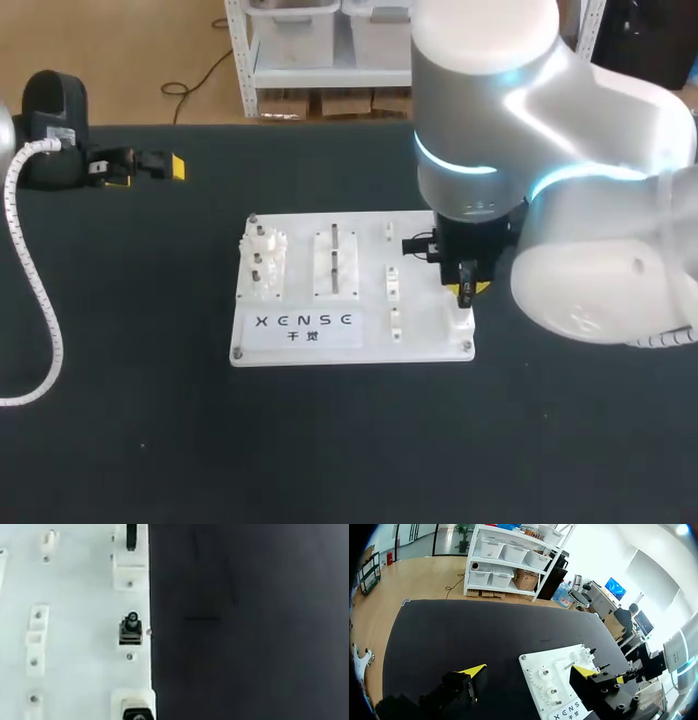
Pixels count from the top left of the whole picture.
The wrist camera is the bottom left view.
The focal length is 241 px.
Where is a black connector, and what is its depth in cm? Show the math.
Pixel: (131, 628)
Opposite edges: (130, 613), (130, 644)
Size in pixels = 644 − 613 = 31 px
Actual size ≈ 2.3 cm
Distance = focal length × actual size / size in pixels = 241 × 2.3 / 31 = 17.9 cm
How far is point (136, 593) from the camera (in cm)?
19.8
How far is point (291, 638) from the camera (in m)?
0.225
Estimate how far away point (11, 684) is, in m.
0.173
